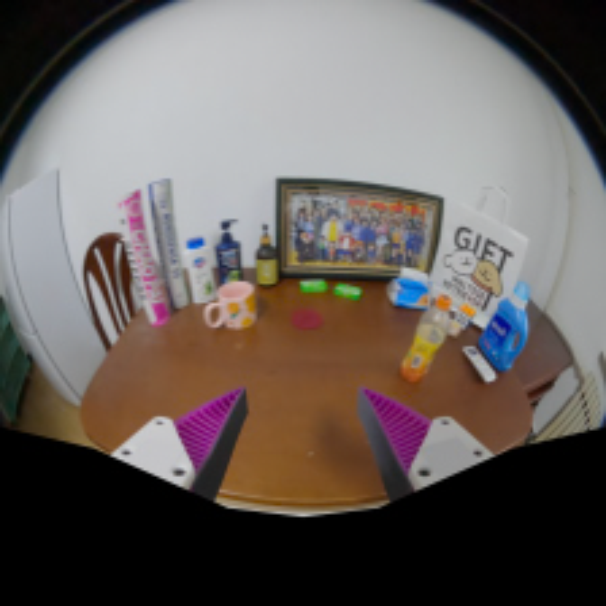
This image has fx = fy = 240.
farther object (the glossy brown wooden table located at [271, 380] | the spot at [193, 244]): the spot at [193, 244]
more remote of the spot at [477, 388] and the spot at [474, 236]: the spot at [474, 236]
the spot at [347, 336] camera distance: 60.1 centimeters
